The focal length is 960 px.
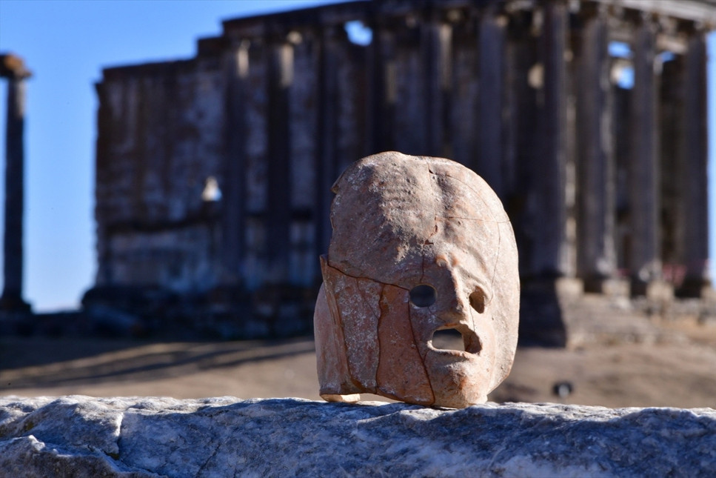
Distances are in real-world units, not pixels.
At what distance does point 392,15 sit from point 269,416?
56.2ft

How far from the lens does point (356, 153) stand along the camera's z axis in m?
23.5

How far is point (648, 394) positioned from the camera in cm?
1329

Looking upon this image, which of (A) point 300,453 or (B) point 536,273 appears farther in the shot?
(B) point 536,273

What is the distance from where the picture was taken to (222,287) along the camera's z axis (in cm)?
2161

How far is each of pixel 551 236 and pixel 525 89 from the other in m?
4.72

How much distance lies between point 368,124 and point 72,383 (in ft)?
30.9

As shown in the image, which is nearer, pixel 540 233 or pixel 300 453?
pixel 300 453

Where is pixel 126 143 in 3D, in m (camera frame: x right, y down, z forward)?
(-6.65, -2.74, 27.41)

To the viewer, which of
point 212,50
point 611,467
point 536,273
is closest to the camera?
point 611,467

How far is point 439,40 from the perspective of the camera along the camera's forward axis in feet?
65.1

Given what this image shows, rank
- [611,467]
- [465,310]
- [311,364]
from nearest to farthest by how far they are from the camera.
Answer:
[611,467] → [465,310] → [311,364]

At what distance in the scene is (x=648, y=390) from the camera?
13523 millimetres

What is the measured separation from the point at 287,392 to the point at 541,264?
7.29m

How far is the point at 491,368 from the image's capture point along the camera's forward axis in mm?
4465

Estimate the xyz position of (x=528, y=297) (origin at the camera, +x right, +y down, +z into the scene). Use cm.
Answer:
(319, 110, 1791)

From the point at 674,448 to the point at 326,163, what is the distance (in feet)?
60.5

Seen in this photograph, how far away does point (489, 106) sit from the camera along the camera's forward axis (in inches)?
756

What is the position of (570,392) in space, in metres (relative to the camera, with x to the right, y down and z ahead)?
(2.86, 2.06, 12.88)

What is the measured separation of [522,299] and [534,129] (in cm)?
514

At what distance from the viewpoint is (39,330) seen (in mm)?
21375

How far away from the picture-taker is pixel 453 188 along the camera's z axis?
4.47 m

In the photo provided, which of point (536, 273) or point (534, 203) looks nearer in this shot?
point (536, 273)
